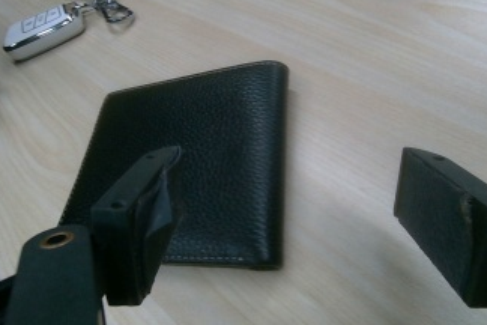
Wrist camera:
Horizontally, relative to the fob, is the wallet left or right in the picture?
Right
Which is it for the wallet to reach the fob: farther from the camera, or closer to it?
Farther
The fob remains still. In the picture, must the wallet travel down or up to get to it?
Up
